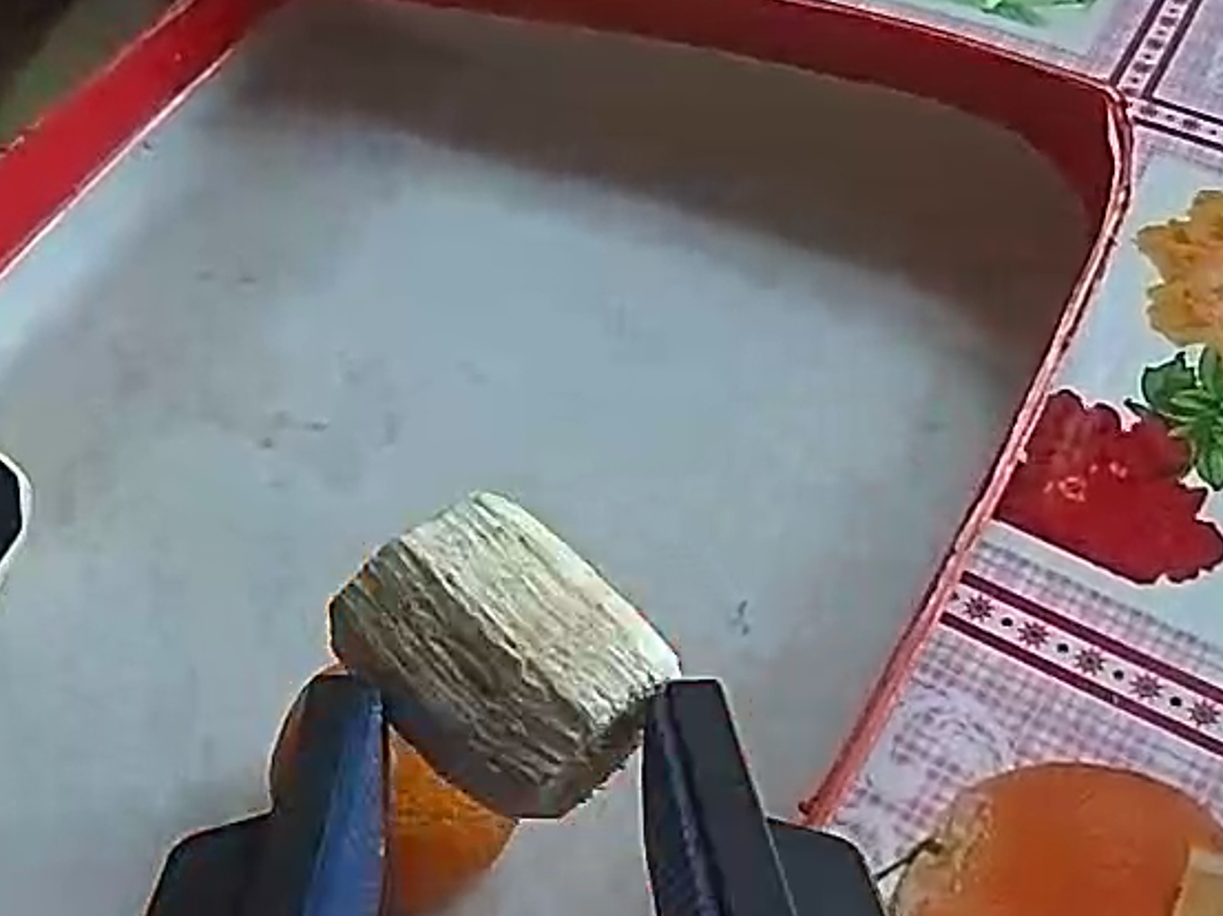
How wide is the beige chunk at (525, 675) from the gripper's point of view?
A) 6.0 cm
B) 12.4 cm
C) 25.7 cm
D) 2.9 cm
D
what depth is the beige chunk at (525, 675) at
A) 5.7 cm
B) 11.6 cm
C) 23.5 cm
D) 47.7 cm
B
